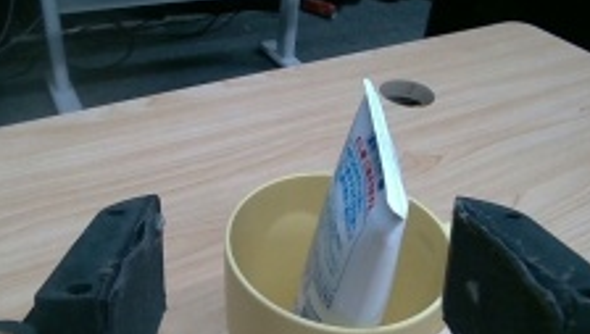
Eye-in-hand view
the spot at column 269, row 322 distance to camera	191 mm
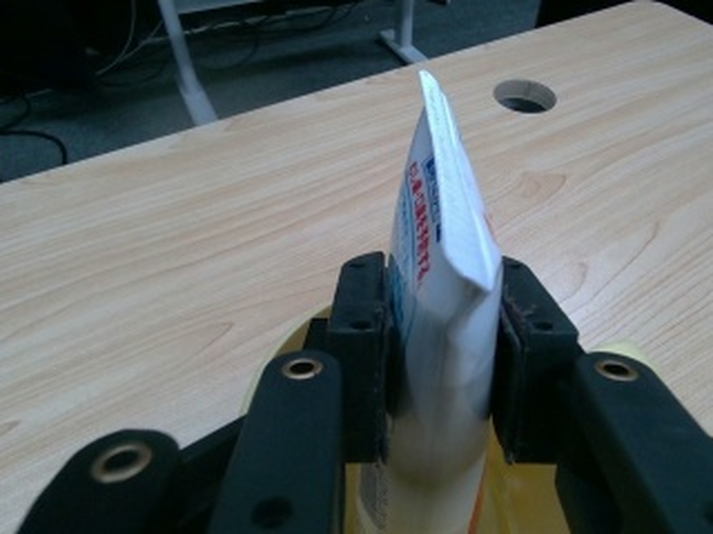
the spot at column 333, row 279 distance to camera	264 mm
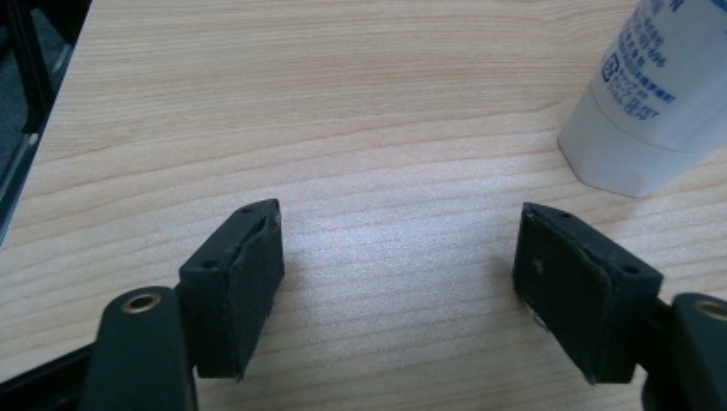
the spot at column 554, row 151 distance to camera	129 mm
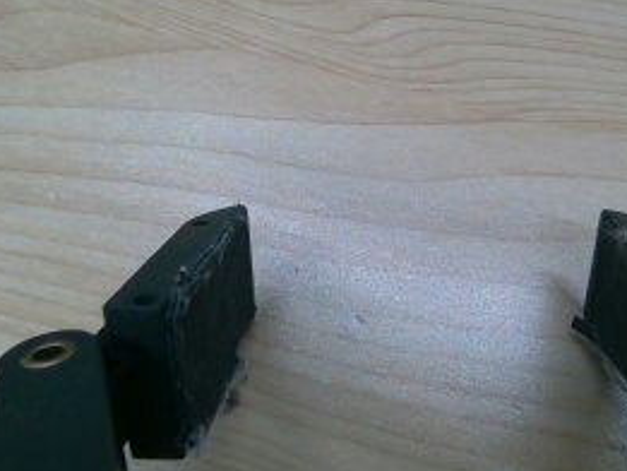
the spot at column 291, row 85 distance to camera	134 mm
